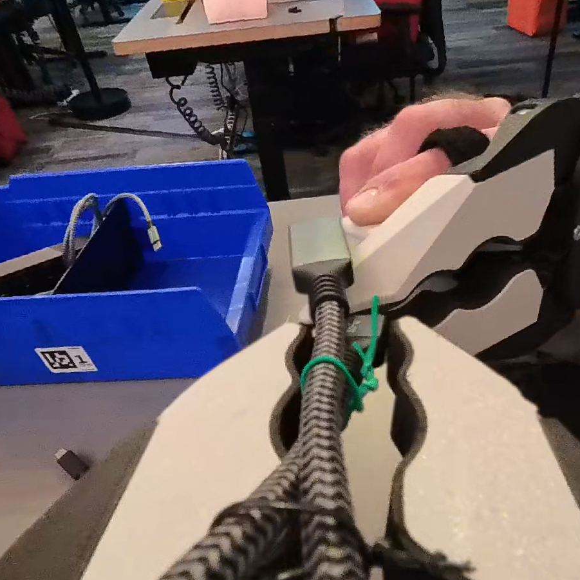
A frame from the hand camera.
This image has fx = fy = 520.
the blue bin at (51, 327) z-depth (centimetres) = 41.9
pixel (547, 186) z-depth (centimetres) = 17.2
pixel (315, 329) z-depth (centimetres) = 12.1
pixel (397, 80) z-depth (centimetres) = 333.8
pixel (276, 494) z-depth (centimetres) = 7.5
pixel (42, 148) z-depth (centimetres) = 341.6
